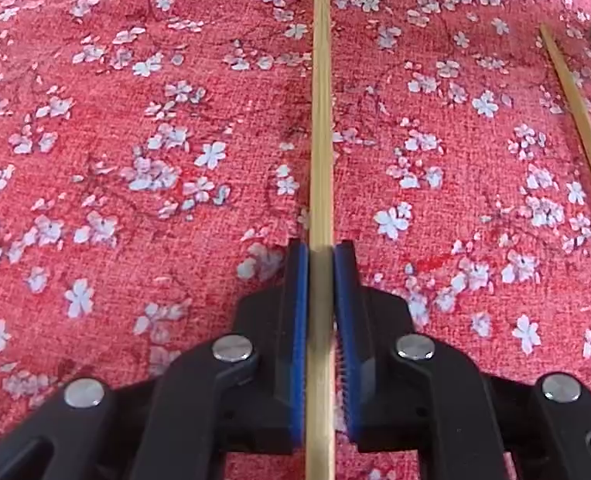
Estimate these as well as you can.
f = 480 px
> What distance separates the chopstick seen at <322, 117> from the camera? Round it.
6 in
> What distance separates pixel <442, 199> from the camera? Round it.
6 in
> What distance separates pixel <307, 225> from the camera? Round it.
5 in
